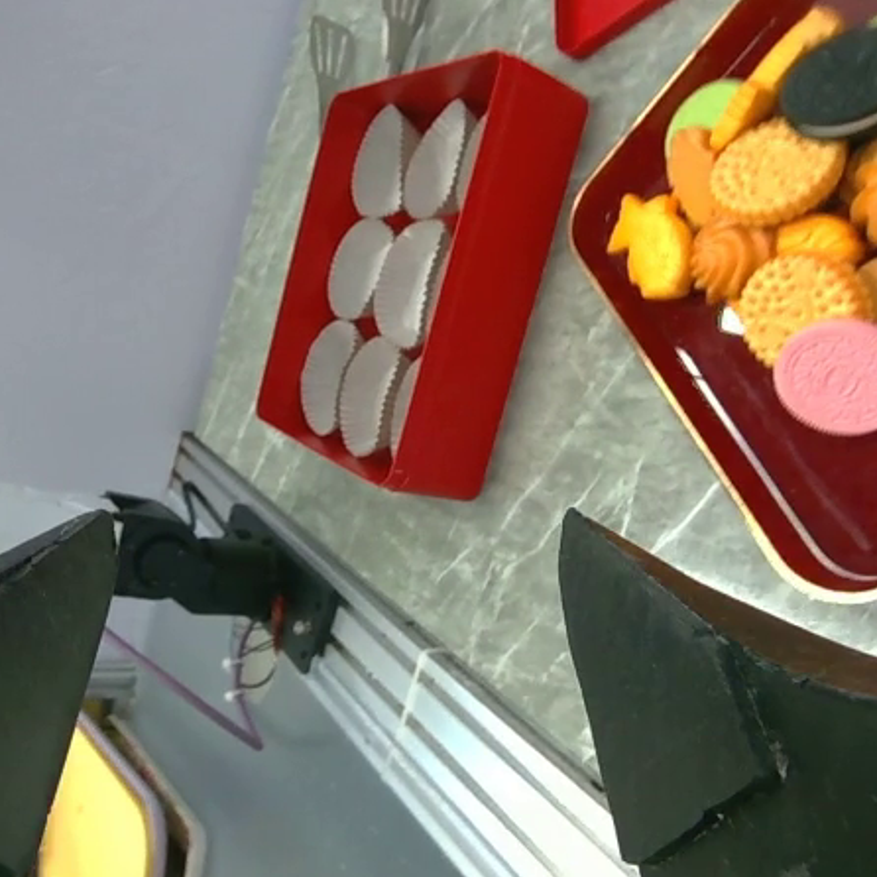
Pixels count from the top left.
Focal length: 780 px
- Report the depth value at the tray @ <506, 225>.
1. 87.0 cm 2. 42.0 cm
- 2
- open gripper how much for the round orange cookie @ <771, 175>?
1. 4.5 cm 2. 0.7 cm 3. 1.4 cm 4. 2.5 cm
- 1
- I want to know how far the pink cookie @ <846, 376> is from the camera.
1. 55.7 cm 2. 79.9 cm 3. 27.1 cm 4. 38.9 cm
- 3
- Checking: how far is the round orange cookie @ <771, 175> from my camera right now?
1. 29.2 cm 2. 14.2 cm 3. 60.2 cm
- 1
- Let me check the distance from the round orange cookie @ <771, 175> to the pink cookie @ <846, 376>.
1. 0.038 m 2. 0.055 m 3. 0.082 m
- 3
